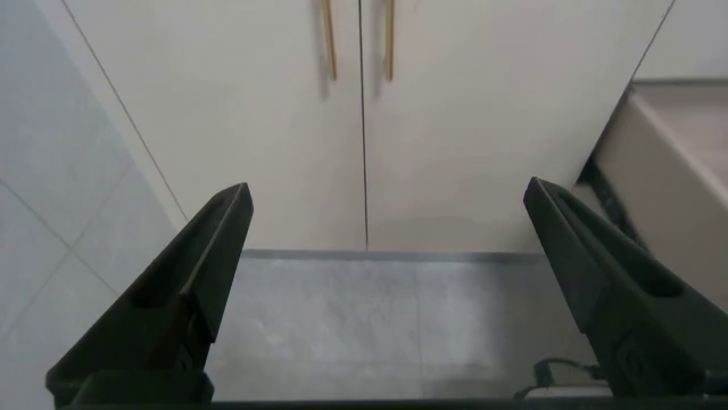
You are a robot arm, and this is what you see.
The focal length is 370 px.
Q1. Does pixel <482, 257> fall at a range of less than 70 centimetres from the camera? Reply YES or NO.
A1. NO

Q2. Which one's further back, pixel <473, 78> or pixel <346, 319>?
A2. pixel <346, 319>

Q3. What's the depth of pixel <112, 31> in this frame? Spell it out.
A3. fifty-one centimetres

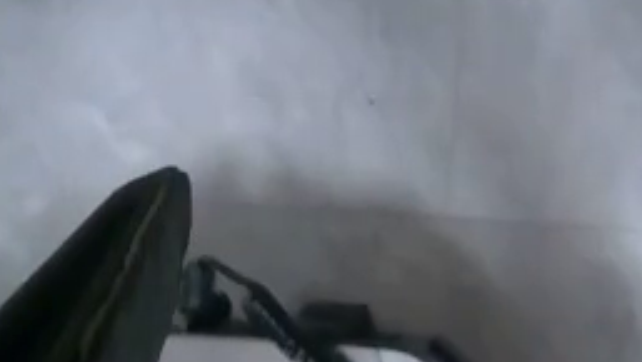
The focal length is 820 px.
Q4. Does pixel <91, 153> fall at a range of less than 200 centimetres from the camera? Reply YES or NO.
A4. YES

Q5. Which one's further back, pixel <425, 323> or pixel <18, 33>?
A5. pixel <18, 33>

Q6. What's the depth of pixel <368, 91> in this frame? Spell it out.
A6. seventy-nine centimetres

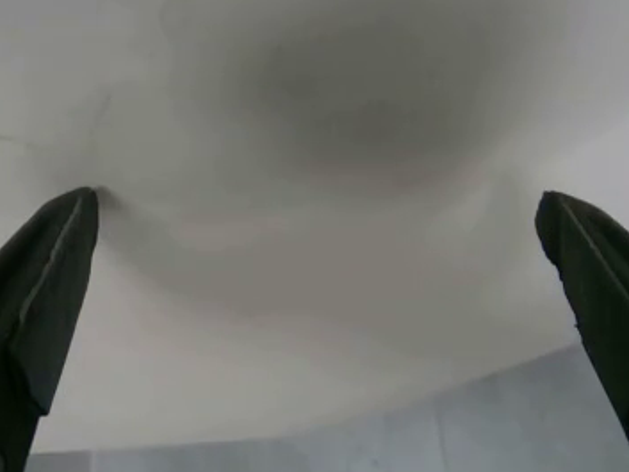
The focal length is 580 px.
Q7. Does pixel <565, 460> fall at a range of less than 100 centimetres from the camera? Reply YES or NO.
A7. YES

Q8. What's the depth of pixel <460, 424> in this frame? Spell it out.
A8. sixty-six centimetres

